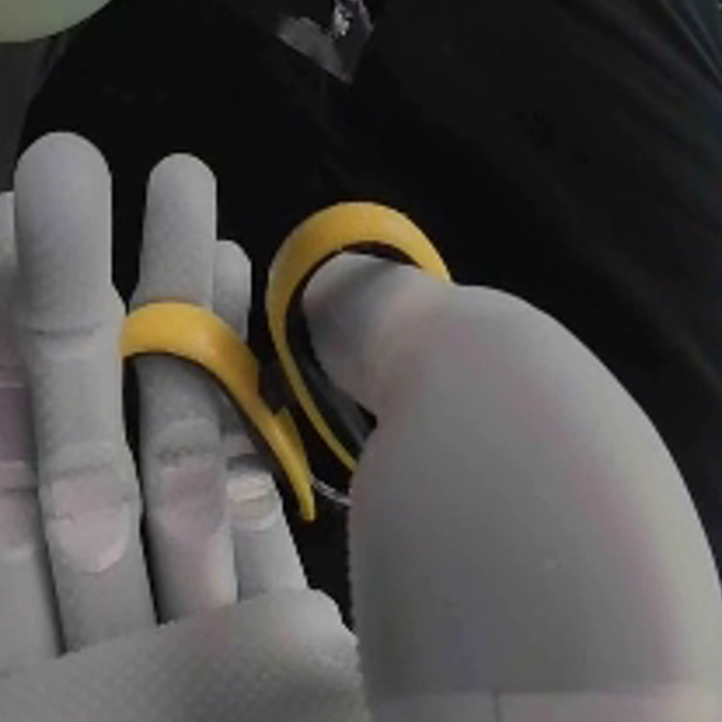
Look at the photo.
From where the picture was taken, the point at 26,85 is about 31.5 cm away.
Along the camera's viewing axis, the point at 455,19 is 89.2 cm out.
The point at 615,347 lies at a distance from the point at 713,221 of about 52.0 cm.
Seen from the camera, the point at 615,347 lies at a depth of 97.4 cm.
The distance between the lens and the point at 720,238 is 109.7 cm.
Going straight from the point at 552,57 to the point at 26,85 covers 105.3 cm.
